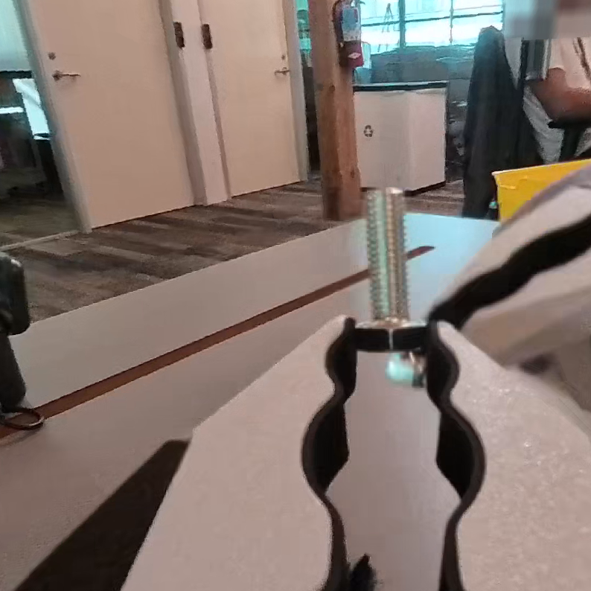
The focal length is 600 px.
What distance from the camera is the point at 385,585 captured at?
218 millimetres

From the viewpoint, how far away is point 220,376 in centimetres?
41.9

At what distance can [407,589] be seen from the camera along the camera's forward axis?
21.5 cm

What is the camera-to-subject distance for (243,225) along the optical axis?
416.8 cm

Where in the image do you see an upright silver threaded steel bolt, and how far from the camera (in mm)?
(388, 263), 135 mm

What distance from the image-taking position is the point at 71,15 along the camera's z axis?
13.485 feet

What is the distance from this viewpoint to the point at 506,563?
0.067 metres

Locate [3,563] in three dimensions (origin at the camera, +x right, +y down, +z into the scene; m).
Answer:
(-0.120, 0.117, 0.263)

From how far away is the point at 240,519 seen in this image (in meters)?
0.079

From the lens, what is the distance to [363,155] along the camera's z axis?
16.293ft
